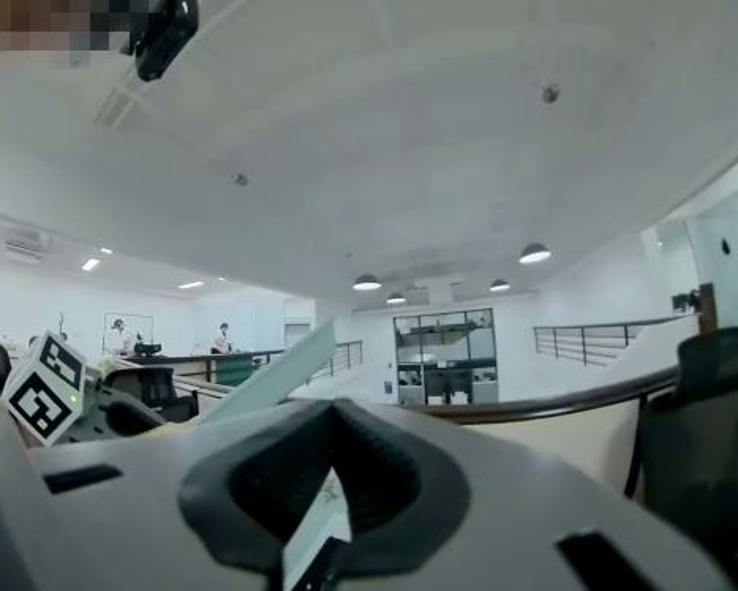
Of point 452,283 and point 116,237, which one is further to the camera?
point 452,283

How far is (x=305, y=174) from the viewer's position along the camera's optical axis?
3.182 m

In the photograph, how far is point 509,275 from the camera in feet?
21.358

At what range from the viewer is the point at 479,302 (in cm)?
691.9

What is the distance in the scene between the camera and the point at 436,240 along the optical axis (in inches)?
218.77

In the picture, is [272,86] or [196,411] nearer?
[196,411]

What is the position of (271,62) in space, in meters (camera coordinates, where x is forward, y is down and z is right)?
(1.492, -2.129, -0.829)

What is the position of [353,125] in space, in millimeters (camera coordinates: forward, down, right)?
(2440, -2008, -140)

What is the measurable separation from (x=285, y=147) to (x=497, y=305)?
6.790m

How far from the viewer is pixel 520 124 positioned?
2.410 metres

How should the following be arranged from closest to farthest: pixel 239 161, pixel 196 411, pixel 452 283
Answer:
pixel 196 411, pixel 239 161, pixel 452 283

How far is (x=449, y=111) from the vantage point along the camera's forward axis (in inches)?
90.24

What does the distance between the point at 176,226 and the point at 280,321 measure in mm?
3819

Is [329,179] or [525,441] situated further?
[329,179]

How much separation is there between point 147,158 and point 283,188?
2017 millimetres

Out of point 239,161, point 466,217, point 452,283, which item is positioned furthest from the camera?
point 452,283

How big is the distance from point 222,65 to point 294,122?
1.013 meters

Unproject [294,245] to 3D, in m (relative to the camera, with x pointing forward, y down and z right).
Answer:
(4.645, -1.014, -1.508)

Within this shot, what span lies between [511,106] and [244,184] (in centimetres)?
322.0

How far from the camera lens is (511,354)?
6.603 m

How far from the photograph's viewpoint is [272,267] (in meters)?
4.220

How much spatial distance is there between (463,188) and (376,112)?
2.124m

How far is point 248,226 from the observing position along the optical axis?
3567mm
